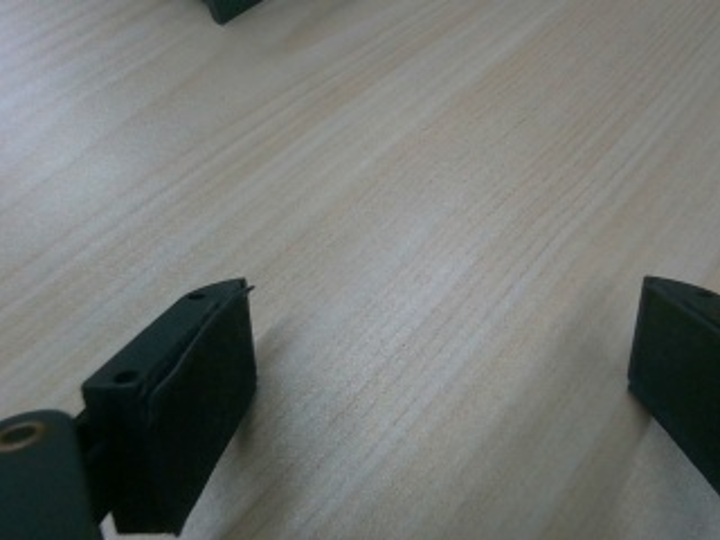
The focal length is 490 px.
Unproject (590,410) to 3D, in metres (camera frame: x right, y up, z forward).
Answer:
(0.048, -0.029, 0.098)

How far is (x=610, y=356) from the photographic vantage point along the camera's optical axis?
10.3cm

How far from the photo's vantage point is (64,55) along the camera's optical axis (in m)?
0.16

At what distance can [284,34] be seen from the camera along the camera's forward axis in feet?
0.53

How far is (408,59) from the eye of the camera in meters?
0.15

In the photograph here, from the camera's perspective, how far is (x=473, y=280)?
11.4 cm

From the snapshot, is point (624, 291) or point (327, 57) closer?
point (624, 291)

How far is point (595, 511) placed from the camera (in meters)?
0.09

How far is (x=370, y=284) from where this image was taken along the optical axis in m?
0.12

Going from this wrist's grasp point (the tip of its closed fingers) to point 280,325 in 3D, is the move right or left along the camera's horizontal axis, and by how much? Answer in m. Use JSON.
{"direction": "left", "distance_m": 0.038}

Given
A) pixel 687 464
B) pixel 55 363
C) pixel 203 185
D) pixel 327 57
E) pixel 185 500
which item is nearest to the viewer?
pixel 185 500

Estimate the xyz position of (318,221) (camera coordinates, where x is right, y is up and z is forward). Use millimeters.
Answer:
(-10, 12, 125)

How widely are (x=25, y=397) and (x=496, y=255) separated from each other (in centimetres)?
10.8

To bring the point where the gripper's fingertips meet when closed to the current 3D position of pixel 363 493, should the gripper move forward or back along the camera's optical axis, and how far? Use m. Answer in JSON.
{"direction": "back", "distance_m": 0.018}

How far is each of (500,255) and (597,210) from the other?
0.03 meters

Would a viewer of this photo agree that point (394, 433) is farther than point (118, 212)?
No

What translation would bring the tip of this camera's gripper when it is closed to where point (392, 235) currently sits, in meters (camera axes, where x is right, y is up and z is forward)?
(-0.012, 0.016, 0.010)

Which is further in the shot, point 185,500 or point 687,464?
point 687,464

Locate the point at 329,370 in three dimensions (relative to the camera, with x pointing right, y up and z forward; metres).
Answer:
(-0.006, -0.022, 0.106)

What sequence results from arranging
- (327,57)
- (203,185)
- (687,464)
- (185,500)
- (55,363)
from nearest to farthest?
(185,500) → (687,464) → (55,363) → (203,185) → (327,57)

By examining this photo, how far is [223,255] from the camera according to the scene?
12.2 cm

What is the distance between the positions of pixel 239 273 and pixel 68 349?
40 millimetres

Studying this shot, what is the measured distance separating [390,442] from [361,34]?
12.8 cm

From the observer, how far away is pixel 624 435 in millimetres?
95

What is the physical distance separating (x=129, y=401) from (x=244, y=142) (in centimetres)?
9.7

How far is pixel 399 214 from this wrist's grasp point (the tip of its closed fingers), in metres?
0.03

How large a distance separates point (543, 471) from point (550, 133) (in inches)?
3.57
